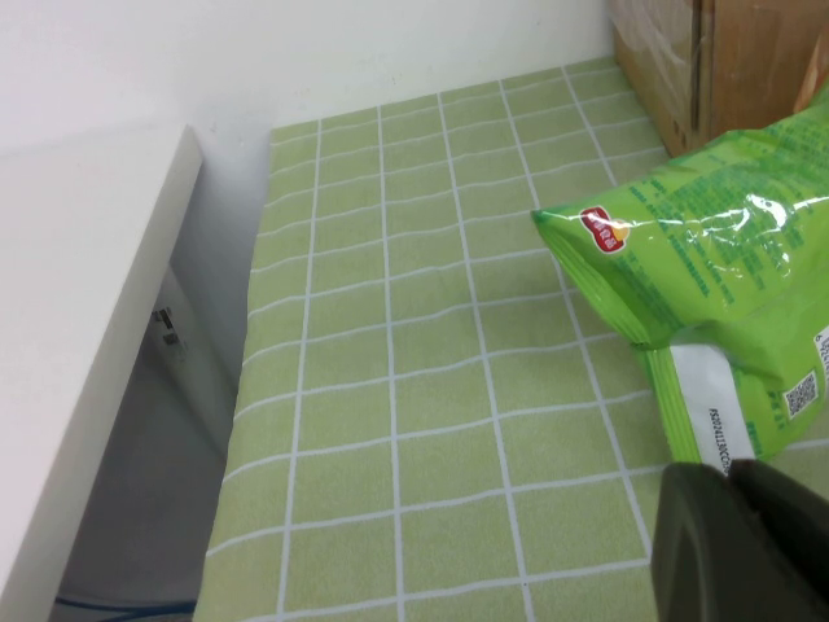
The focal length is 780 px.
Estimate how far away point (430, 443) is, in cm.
35.3
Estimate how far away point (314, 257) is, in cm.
47.9
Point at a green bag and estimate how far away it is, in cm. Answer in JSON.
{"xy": [701, 258], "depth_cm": 26.0}
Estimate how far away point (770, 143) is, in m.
0.278
